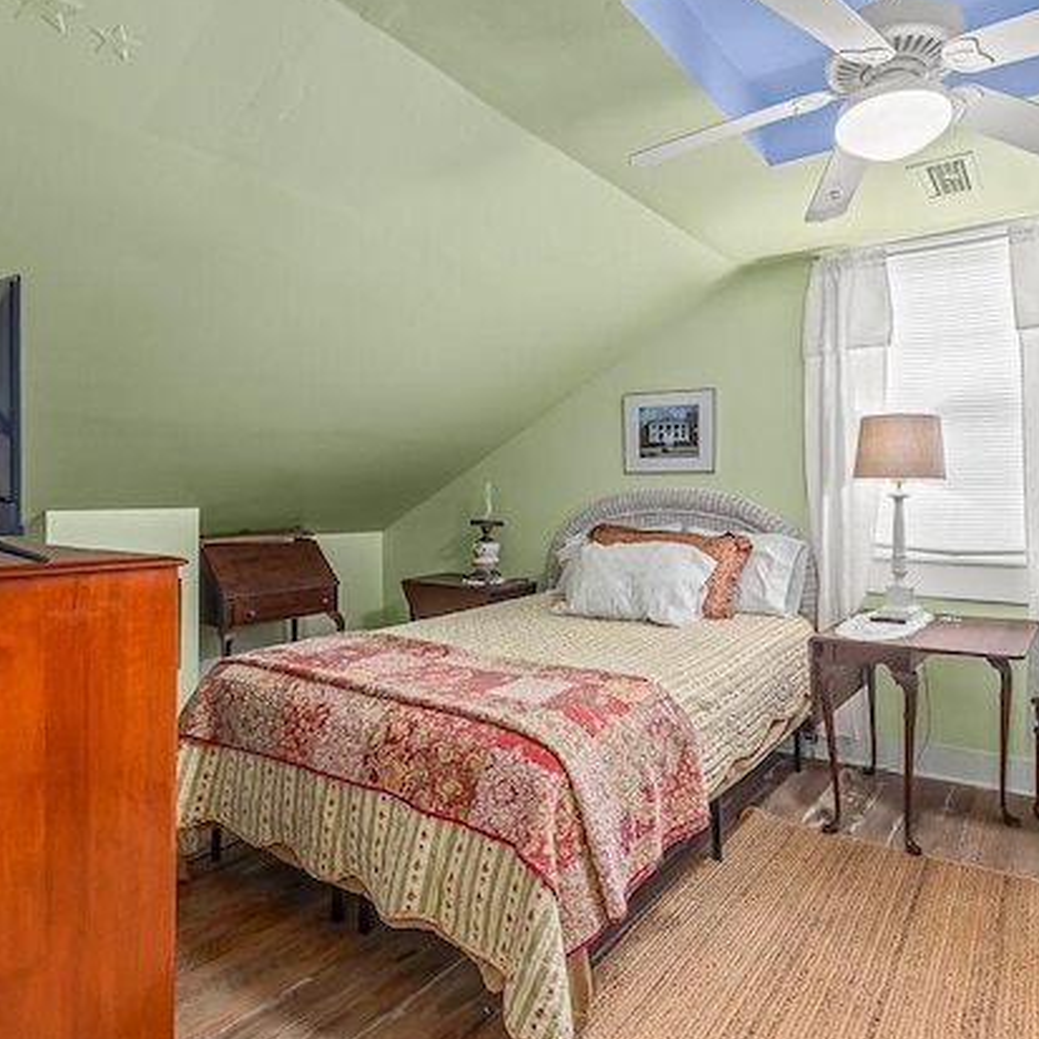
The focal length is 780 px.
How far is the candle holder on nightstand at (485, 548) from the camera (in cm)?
433.2
